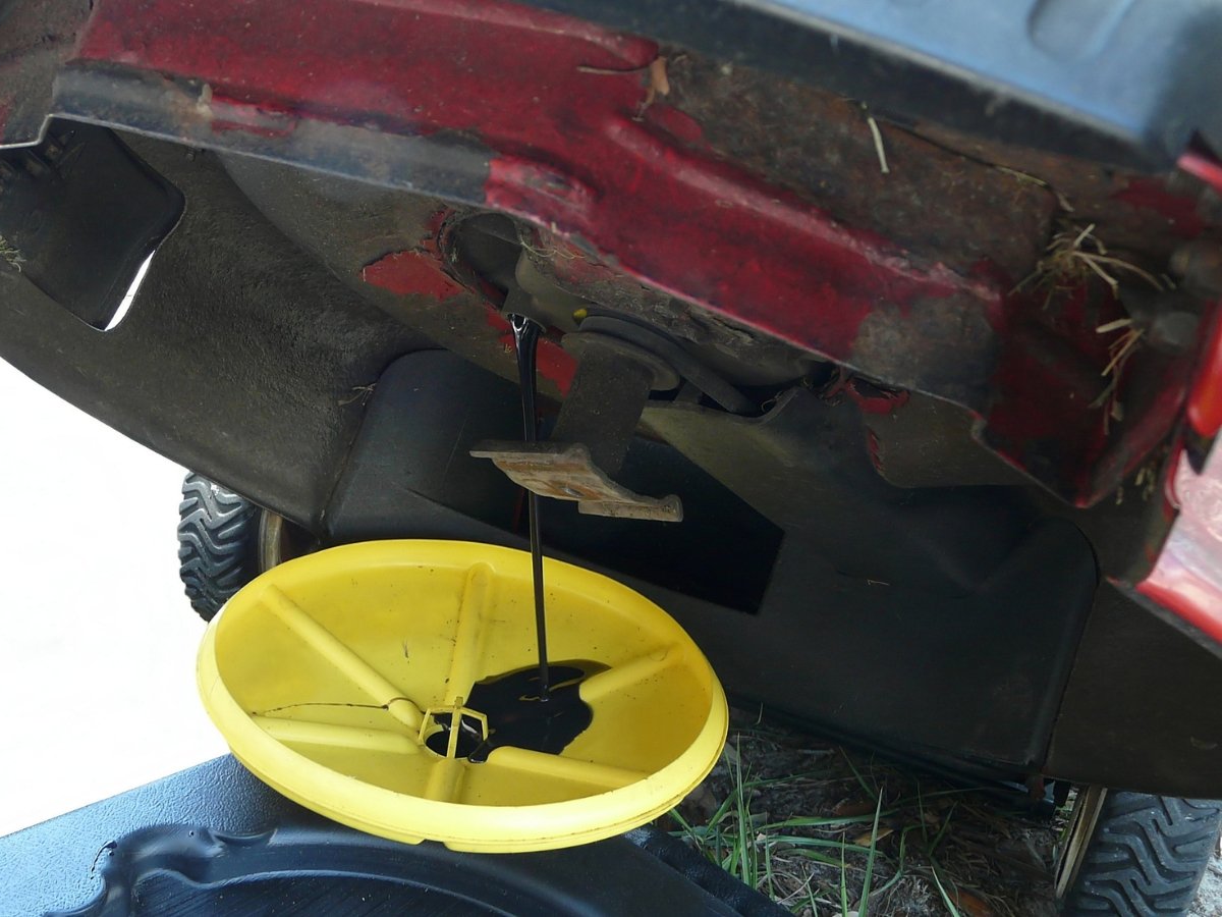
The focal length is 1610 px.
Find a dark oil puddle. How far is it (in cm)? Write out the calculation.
Location: (521, 712)
Edge pixels: (428, 745), (605, 667)
Size in the image = sqrt((605 - 428)^2 + (745 - 667)^2) = 193 px
Physical size: about 17.2 cm
Distance from the camera = focal length * physical size / size in the image = 1610 * 17.2 / 193 = 143.5 cm
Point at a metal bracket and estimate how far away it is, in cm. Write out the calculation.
Location: (575, 480)
Edge pixels: (477, 444), (683, 518)
Size in the image = sqrt((683 - 477)^2 + (518 - 444)^2) = 219 px
Physical size: about 14.7 cm
Distance from the camera = focal length * physical size / size in the image = 1610 * 14.7 / 219 = 108.1 cm
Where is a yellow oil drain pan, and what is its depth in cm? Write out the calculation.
Location: (423, 678)
Edge pixels: (203, 658), (725, 732)
Size in the image = sqrt((725 - 203)^2 + (732 - 658)^2) = 527 px
Physical size: about 46.8 cm
Distance from the camera = focal length * physical size / size in the image = 1610 * 46.8 / 527 = 143.0 cm
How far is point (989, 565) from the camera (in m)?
1.237
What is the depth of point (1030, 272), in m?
0.780
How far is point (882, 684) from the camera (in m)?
1.318
